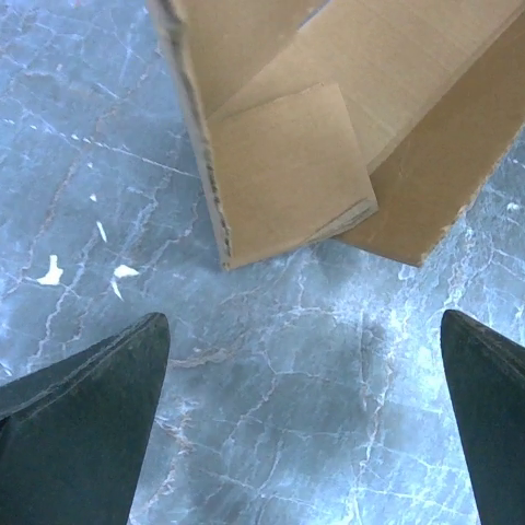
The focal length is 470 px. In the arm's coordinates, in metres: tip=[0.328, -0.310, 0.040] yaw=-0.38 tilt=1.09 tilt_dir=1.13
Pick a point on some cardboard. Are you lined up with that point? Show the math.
Cardboard: at (445, 68)
Where the gripper would land if lowered vertically: (294, 329)
Gap right in the picture ~ 0.063 m
Gap up in the picture ~ 0.108 m
Picture right, in the arm's axes = (cos(yaw), sin(yaw)) = (cos(-0.38), sin(-0.38)) = (0.929, -0.371)
Picture up, in the arm's axes = (-sin(yaw), cos(yaw)) = (0.371, 0.929)
Move = gap right * picture right + gap up * picture up = 0.063 * (0.929, -0.371) + 0.108 * (0.371, 0.929) = (0.099, 0.077) m
New position = tip + move = (0.328, -0.310) + (0.099, 0.077) = (0.427, -0.233) m
Distance to move = sqrt(0.099**2 + 0.077**2) = 0.125 m
Lined up (within 0.02 m)? 0.125 >= 0.02, so no
